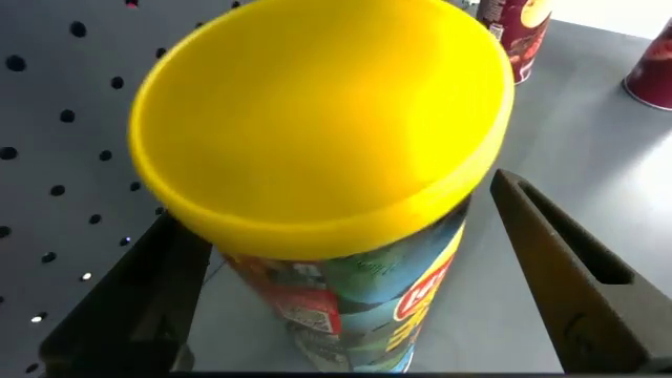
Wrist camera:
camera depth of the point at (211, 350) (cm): 23.9
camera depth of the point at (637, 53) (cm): 36.8
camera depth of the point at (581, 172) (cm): 28.6
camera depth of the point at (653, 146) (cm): 29.3
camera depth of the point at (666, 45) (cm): 29.5
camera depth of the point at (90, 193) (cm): 18.3
